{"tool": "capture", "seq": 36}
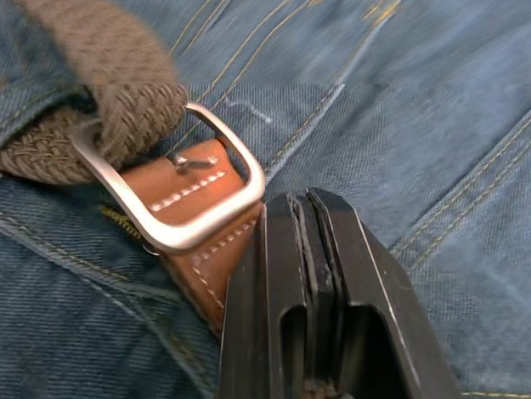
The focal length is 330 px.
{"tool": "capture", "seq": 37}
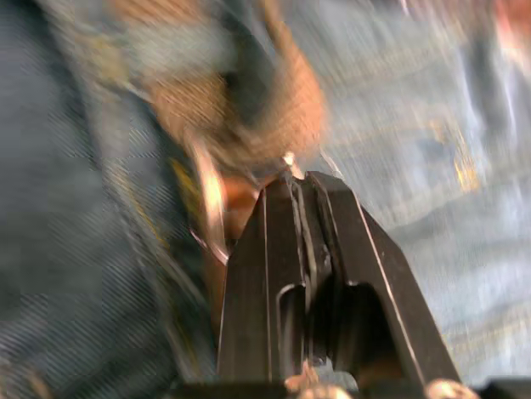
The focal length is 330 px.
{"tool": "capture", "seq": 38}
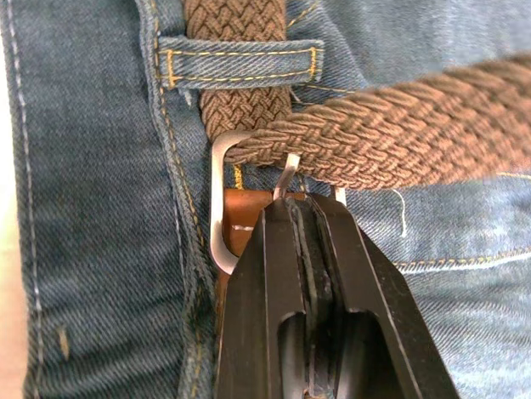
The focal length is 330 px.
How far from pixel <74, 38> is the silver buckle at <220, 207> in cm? 6.4 centimetres
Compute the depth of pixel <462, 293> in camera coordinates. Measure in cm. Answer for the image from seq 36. 9.7 centimetres
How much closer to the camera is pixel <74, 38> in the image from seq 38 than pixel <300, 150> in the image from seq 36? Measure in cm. 3.2 centimetres
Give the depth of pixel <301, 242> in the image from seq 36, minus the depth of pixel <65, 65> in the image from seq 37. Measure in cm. -4.4 centimetres
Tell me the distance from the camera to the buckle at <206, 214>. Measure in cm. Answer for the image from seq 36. 8.7 centimetres
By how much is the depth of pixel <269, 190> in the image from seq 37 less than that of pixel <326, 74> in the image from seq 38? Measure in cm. 3.4 centimetres
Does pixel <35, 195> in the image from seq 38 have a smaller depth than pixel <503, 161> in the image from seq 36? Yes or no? Yes
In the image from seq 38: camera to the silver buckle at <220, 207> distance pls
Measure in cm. 9.1 centimetres
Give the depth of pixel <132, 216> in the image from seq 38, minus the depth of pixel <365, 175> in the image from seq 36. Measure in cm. -2.5 centimetres
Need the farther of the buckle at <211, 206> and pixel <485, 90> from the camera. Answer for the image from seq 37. Pixel <485, 90>
